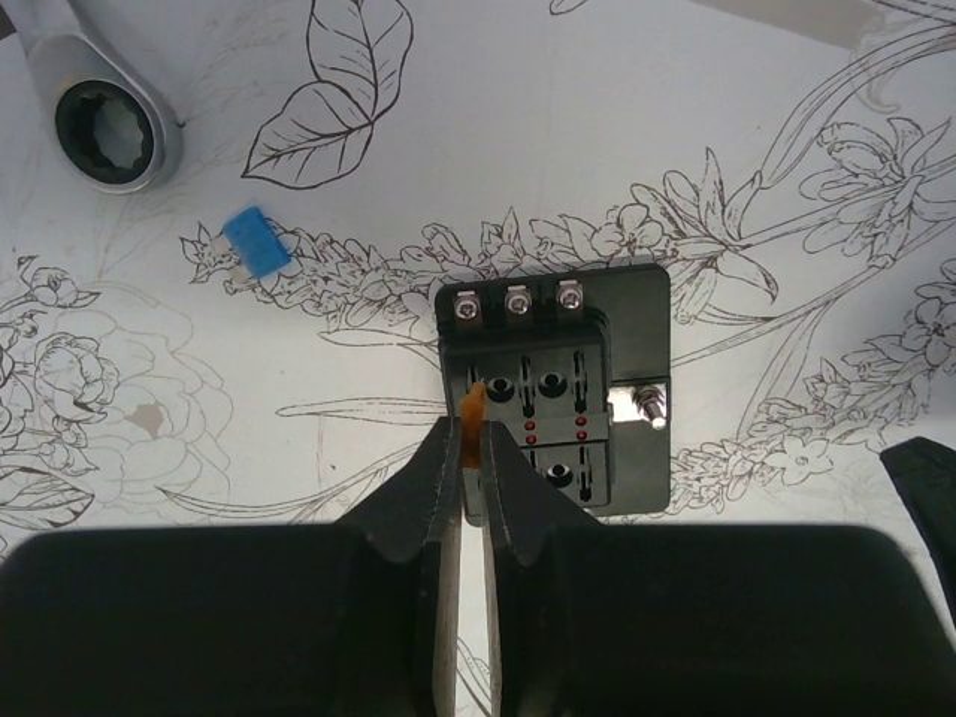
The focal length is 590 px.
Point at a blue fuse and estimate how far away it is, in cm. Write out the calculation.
Location: (250, 235)
Edge pixels: (238, 216), (273, 271)
Size in pixels = sqrt((273 - 238)^2 + (271 - 216)^2) = 65 px
Physical size: about 1.9 cm
Distance from the camera = focal length * physical size / size in pixels = 590 * 1.9 / 65 = 17.2 cm
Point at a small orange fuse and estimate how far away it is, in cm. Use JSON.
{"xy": [472, 404], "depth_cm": 14.9}
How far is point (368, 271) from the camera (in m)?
0.179
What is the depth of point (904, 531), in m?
0.207
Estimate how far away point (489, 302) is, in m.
0.172
